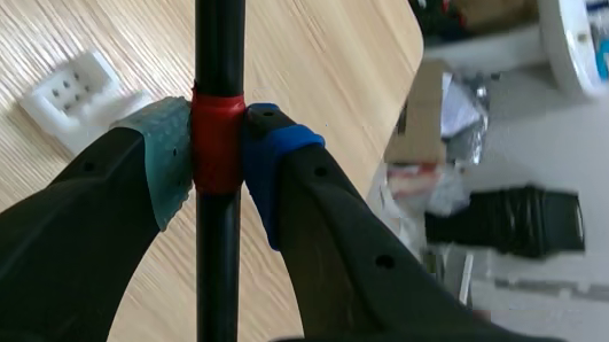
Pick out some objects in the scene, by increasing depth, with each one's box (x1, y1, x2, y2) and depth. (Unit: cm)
white power strip: [21, 52, 151, 155], 24.4 cm
cardboard box: [384, 61, 448, 164], 163.8 cm
clear plastic bag: [388, 165, 469, 217], 165.8 cm

